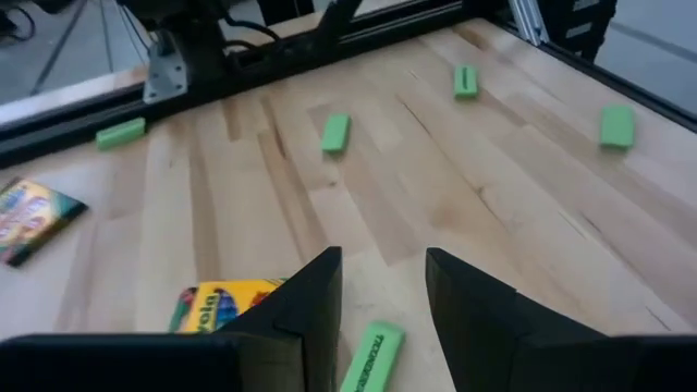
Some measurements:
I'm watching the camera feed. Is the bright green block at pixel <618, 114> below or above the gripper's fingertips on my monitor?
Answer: above
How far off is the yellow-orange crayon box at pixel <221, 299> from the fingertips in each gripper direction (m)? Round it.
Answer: left: 0.10, down: 0.09, forward: 0.10
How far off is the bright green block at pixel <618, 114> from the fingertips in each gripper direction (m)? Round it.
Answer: right: 0.21, up: 0.02, forward: 0.21
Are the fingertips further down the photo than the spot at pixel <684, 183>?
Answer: yes
